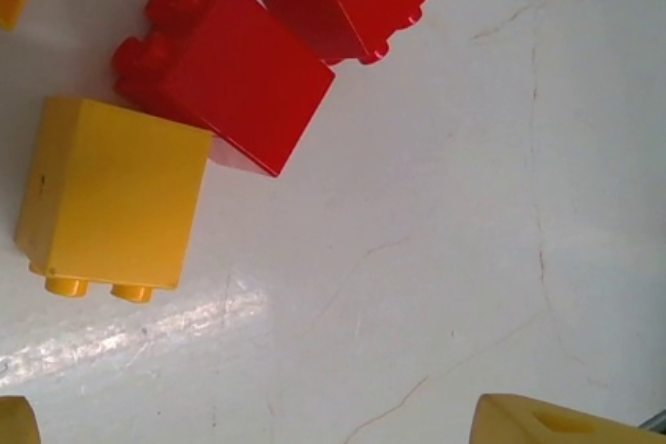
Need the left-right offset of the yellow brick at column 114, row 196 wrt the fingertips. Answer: From here, 3.0 cm to the left.
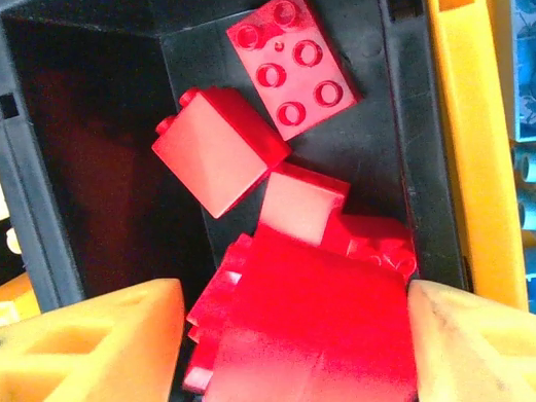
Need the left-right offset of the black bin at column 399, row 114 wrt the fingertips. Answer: From here, 2.2 cm to the right.
